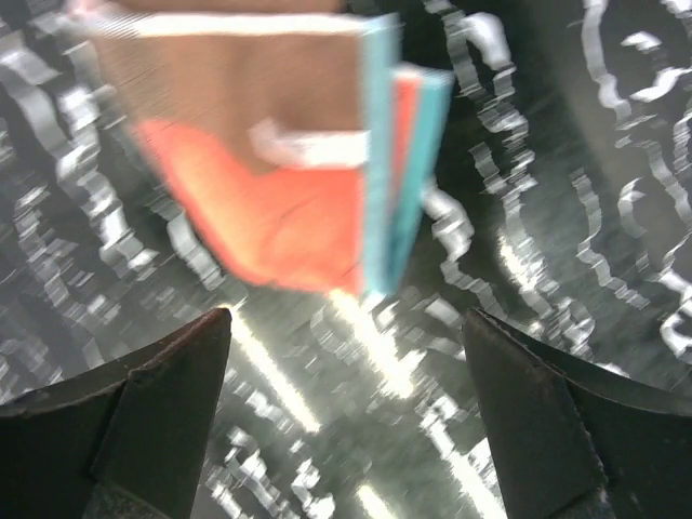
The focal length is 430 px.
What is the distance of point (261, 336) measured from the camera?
0.900 ft

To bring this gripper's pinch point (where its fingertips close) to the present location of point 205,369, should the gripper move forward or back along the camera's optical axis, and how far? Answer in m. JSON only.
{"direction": "back", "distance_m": 0.025}

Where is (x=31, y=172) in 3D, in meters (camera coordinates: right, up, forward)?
(-0.201, 0.058, 0.265)

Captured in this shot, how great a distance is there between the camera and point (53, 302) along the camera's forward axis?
301 millimetres

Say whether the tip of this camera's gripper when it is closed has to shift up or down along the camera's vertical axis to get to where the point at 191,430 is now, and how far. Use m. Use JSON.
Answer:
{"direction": "down", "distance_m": 0.025}

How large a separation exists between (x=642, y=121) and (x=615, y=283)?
0.262ft

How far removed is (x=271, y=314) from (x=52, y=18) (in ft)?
0.663

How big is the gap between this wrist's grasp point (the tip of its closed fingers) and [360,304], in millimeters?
102

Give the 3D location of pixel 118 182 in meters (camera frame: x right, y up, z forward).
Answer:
(-0.140, 0.050, 0.254)

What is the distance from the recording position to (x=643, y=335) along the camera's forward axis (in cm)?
22.4

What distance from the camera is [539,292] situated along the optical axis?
227mm

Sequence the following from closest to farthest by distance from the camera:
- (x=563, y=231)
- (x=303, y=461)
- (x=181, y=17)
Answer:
1. (x=181, y=17)
2. (x=563, y=231)
3. (x=303, y=461)

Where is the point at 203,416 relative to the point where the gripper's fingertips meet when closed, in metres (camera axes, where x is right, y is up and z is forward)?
(-0.041, -0.025, -0.027)

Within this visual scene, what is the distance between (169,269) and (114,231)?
0.043 m

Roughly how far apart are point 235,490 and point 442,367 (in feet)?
0.672

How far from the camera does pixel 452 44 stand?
0.193 metres

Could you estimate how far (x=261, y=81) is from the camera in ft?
0.657

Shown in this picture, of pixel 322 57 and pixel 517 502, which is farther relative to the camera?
pixel 322 57

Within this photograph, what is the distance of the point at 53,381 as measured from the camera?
33.2 centimetres

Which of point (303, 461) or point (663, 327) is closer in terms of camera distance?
point (663, 327)

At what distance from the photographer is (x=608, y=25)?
0.586 feet

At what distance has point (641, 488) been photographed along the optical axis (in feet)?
0.202

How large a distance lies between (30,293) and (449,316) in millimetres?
294

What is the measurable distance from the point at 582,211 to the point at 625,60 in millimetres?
68

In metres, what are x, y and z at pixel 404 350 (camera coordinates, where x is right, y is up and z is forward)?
(0.033, -0.052, 0.256)

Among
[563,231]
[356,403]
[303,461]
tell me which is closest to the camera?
[563,231]

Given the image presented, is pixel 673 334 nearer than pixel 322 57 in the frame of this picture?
No
